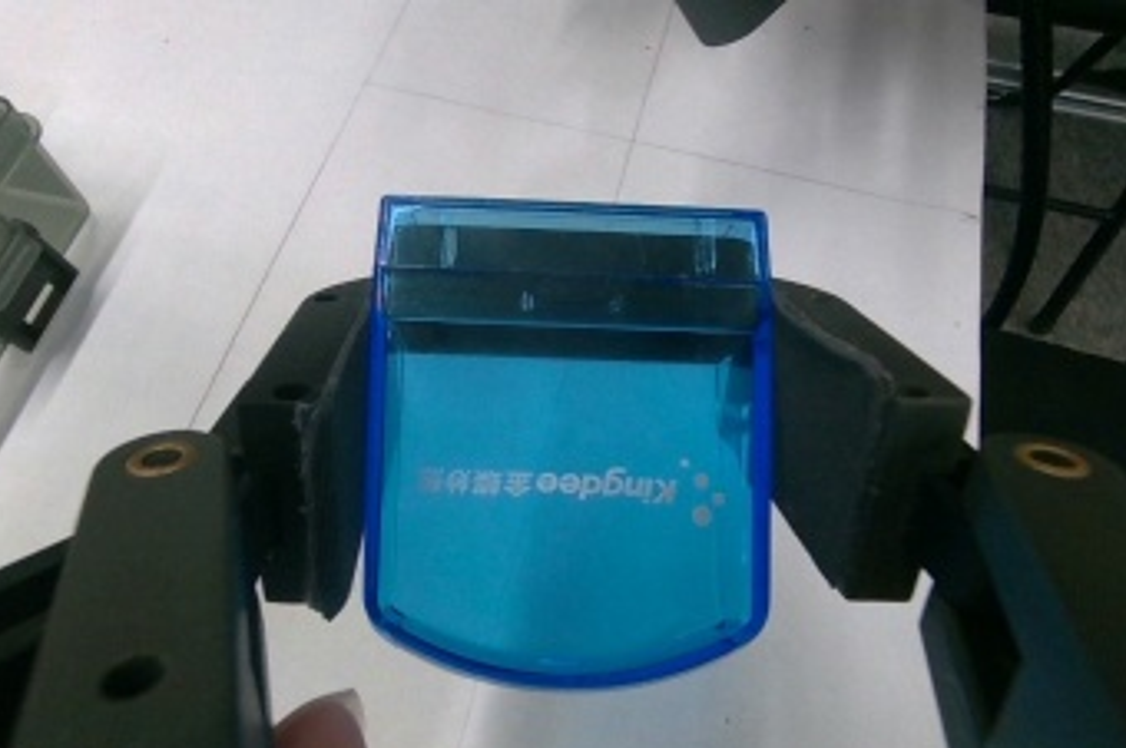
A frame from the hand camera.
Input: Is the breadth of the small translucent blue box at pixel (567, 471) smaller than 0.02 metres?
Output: No.
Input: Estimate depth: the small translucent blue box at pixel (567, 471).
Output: 8.1 centimetres.
